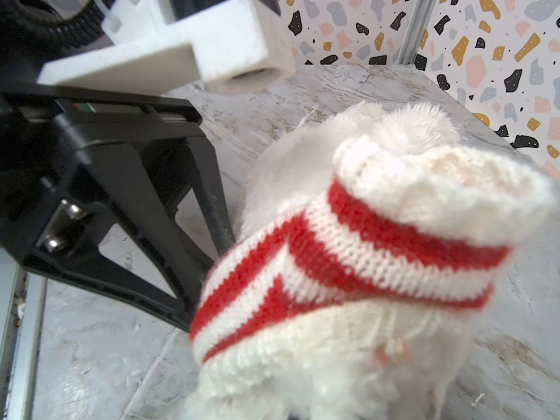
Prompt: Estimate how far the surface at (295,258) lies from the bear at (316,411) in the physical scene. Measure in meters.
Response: About 0.03 m.

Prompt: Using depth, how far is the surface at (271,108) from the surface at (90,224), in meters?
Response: About 0.41 m.

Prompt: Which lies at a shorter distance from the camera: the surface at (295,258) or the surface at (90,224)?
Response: The surface at (295,258).

